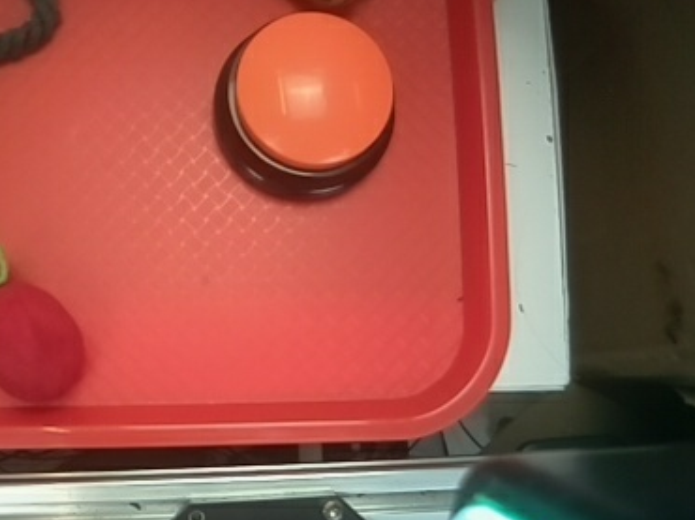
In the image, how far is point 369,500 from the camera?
27.1 cm

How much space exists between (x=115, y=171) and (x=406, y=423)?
0.593ft

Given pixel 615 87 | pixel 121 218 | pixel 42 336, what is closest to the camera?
pixel 42 336

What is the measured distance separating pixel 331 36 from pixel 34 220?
0.158 meters

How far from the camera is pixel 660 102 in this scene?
30.9cm

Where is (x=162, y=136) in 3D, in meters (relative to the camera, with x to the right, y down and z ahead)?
(-0.087, -0.060, 0.294)

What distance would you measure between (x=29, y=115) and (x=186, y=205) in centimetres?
8.8

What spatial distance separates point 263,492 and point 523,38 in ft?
0.859

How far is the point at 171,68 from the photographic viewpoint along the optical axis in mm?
300

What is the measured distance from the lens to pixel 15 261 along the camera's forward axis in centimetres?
26.9

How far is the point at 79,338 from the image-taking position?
0.828 ft

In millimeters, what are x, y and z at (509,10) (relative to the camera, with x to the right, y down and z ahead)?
(83, -128, 347)

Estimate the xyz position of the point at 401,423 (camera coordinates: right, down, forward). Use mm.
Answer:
(26, 75, 289)

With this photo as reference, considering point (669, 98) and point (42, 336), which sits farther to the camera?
point (669, 98)

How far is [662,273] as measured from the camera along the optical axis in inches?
12.20

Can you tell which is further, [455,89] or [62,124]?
[455,89]

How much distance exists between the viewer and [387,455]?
11.38 inches

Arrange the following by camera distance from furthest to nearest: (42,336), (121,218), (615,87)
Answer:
(615,87) > (121,218) > (42,336)

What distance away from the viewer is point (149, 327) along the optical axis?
0.279 meters

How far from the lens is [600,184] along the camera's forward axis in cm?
33.0

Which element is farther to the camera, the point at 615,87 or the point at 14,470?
the point at 615,87

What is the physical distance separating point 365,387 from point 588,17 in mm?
216

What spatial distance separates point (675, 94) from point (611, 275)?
0.085m
